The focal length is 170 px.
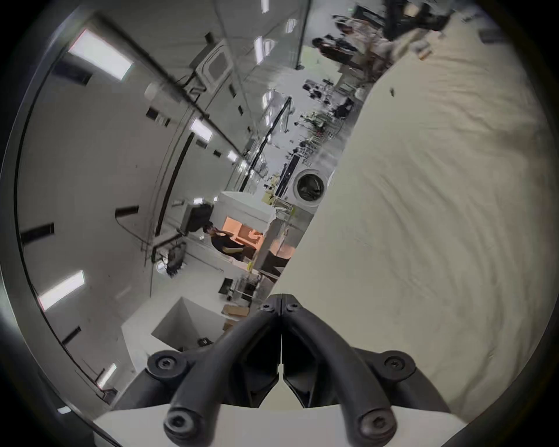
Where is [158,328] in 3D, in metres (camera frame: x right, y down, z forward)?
(-3.380, 2.914, 3.142)

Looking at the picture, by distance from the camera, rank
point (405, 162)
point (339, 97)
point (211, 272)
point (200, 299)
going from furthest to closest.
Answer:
point (211, 272) → point (200, 299) → point (339, 97) → point (405, 162)

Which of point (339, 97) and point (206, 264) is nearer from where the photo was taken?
point (339, 97)

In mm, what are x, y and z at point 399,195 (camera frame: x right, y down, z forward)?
(260, -63, 293)

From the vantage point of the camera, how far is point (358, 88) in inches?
115.04

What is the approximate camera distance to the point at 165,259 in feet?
16.964

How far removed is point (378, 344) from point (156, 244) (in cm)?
509.6

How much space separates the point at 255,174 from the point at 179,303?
23.567 feet

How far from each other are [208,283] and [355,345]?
21.593ft

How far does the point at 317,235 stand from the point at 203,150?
8448mm

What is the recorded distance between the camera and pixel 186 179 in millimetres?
7025

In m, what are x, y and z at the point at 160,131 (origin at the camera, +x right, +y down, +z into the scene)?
(-3.943, -3.074, 3.964)

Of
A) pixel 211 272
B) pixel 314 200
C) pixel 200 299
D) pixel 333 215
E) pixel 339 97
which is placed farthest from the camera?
pixel 211 272

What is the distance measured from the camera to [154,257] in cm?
428.0

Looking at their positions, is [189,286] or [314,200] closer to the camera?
[314,200]

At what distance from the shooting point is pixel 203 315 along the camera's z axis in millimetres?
4635

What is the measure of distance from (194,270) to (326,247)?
679.1 centimetres

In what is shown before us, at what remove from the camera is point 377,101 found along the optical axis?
57.5 centimetres

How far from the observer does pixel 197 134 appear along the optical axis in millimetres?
3602

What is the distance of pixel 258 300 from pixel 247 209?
3.727 metres

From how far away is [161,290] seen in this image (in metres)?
4.258

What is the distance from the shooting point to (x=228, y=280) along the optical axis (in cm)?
590.2
